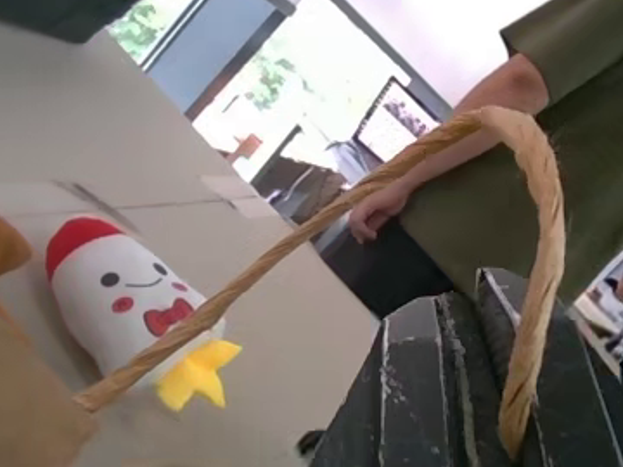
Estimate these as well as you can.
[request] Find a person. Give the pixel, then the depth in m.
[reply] column 587, row 76, 0.975 m
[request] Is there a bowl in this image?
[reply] no
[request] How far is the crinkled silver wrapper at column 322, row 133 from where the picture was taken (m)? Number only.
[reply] crinkled silver wrapper not visible
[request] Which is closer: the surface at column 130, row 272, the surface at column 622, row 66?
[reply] surface at column 130, row 272
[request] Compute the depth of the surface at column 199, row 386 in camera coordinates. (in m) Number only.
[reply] 0.336
